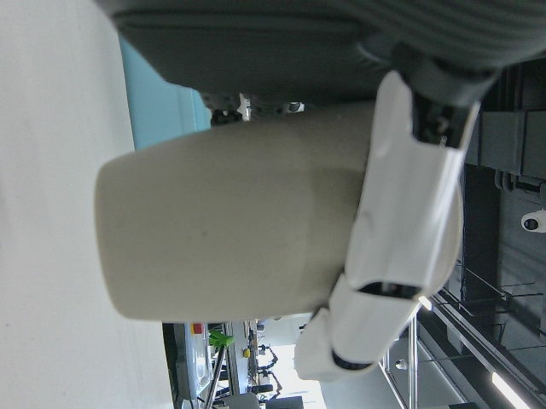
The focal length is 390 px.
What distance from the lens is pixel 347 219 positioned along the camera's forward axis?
0.12m

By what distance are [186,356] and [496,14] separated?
2.384 ft

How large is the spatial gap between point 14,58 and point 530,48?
12.76 inches

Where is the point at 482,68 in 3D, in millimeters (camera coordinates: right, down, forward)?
(45, -29, 86)

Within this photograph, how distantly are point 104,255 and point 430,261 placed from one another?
10.0cm

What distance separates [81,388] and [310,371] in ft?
0.93

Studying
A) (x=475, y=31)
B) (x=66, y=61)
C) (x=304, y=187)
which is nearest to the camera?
(x=475, y=31)

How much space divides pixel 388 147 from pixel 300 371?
0.320 ft

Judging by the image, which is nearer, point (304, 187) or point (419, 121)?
point (419, 121)

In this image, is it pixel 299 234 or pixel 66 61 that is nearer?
pixel 299 234

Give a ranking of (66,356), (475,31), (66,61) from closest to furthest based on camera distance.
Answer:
(475,31) < (66,356) < (66,61)

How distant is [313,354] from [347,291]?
0.133 ft

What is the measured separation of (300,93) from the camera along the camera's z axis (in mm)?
126

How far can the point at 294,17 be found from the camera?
0.10 metres

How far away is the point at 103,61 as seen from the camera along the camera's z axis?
460 millimetres

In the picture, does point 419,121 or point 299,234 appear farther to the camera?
point 299,234

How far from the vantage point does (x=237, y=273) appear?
12.7 cm

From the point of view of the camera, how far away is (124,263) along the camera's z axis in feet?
0.42

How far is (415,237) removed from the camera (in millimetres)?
98

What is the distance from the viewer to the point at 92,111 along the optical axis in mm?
417

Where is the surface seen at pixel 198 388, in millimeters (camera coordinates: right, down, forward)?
(-143, 350, 739)

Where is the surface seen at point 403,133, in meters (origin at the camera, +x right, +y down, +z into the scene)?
(0.030, -0.016, 0.091)

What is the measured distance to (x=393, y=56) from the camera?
9.6cm
